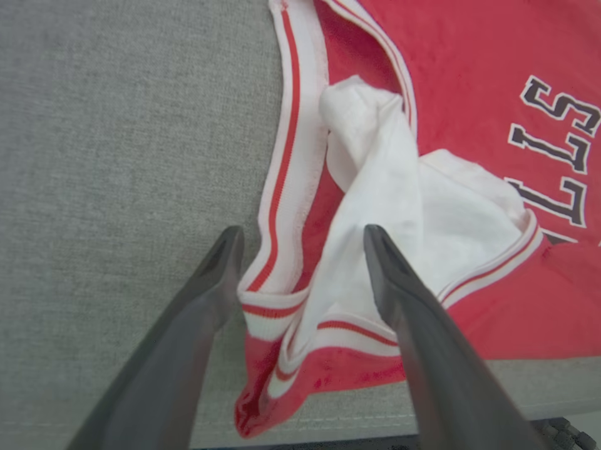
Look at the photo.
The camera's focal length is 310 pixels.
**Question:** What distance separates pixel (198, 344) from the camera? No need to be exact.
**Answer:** Close to 3 inches.

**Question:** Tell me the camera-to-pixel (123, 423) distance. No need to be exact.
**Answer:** Pixel (123, 423) sits about 2 inches away.

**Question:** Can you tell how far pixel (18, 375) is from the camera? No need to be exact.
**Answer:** Estimated at 4 inches.

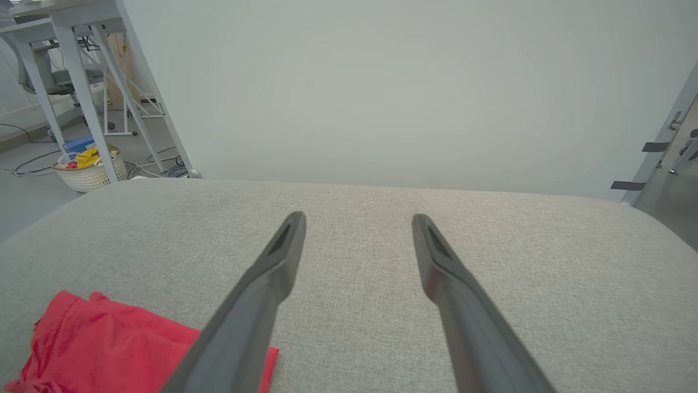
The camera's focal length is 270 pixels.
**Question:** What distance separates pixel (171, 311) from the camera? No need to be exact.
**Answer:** Close to 11 inches.

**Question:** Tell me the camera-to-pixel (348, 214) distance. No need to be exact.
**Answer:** Pixel (348, 214) sits about 16 inches away.

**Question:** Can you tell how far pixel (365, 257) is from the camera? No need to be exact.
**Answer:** Estimated at 13 inches.

